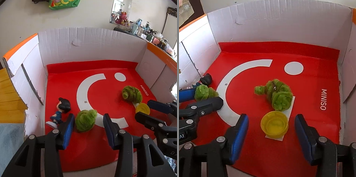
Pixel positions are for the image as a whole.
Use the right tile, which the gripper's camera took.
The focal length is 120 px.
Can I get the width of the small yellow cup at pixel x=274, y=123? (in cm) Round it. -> Roughly 3cm.
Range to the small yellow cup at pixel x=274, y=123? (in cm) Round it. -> Roughly 13cm.
